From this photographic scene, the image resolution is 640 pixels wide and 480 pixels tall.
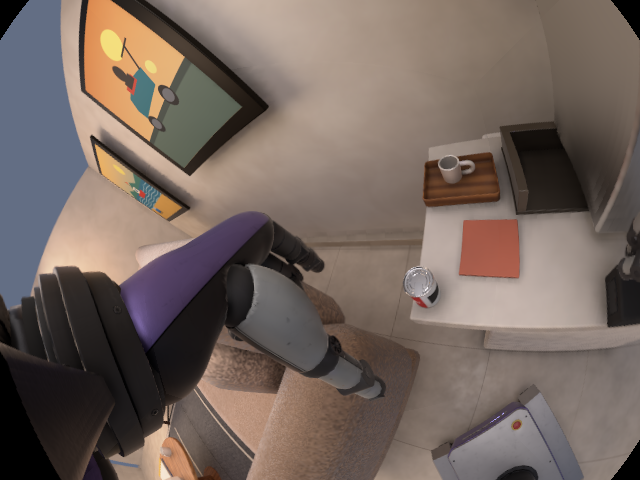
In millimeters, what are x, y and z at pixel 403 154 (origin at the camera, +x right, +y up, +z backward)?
(361, 369, -890)

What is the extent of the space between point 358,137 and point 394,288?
95.1 centimetres

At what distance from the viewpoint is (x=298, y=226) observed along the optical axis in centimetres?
192.4

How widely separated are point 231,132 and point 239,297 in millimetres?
988

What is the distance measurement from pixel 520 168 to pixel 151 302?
522 mm

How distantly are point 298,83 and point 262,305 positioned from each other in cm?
87.3

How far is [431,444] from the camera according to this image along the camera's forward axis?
733 mm

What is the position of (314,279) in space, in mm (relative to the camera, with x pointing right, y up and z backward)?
(-46, -328, -1868)

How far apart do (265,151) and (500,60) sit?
1.15m

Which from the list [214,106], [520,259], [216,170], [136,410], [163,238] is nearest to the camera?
[136,410]

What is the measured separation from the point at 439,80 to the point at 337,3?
399 mm

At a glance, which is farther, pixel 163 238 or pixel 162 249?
pixel 163 238

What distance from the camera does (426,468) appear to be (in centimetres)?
65.4

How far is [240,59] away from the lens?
0.65 m

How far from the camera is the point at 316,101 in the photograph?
782mm

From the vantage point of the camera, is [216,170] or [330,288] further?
[330,288]

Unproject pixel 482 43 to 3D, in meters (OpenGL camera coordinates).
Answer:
(0.466, 0.563, -0.353)

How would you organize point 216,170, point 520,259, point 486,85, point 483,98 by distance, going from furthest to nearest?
point 216,170
point 483,98
point 486,85
point 520,259

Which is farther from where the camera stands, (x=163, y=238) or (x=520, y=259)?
(x=163, y=238)

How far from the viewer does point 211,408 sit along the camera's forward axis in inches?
69.72

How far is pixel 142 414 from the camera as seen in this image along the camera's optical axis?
4.8cm

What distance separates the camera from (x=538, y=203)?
0.971ft

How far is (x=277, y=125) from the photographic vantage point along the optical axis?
95.8 centimetres
